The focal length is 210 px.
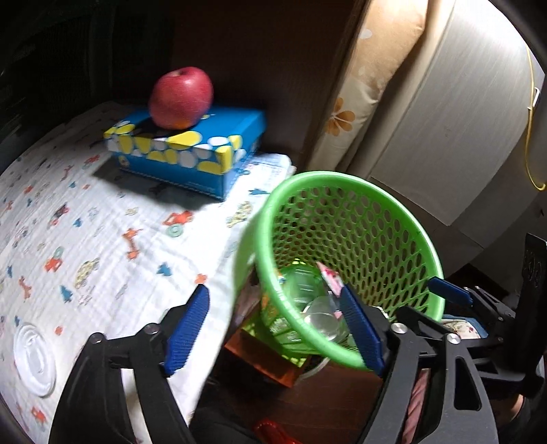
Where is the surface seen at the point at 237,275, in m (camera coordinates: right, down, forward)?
(-0.037, 0.046, 0.219)

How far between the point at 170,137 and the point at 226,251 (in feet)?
0.53

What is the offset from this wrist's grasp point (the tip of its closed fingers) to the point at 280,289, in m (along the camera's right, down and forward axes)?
(0.006, 0.012, 0.040)

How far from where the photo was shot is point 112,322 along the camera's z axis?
0.529ft

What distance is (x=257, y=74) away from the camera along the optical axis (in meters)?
0.27

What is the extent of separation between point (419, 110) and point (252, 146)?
439 mm

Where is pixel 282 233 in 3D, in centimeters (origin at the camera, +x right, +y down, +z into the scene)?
(1.4, 0.1, 32.4)

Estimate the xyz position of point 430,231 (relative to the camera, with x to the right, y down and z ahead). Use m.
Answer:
(0.575, -0.002, 0.613)

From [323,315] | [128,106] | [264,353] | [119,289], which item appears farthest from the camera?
[128,106]

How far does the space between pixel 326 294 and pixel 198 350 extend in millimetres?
254

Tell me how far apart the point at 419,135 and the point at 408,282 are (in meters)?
0.40

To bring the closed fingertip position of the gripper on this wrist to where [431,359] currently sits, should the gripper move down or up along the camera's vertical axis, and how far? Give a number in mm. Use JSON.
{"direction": "down", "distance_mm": 19}

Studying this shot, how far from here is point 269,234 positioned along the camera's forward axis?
202 millimetres

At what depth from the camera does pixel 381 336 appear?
0.07 m

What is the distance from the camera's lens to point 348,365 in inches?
5.56

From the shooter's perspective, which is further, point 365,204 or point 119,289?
point 365,204

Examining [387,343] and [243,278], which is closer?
[387,343]

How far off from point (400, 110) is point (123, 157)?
2.117ft

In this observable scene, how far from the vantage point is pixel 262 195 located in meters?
0.29

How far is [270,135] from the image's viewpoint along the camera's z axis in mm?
347

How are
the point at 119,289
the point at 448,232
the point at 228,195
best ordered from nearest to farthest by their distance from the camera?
the point at 119,289 → the point at 228,195 → the point at 448,232

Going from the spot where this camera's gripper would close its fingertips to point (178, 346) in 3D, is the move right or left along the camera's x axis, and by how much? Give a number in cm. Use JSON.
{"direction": "left", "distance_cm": 3.8}

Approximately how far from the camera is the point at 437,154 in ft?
1.39

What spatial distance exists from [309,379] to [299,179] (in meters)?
0.74

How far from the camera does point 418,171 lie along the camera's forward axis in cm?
48.7

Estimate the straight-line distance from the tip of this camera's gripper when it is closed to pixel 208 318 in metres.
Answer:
0.10
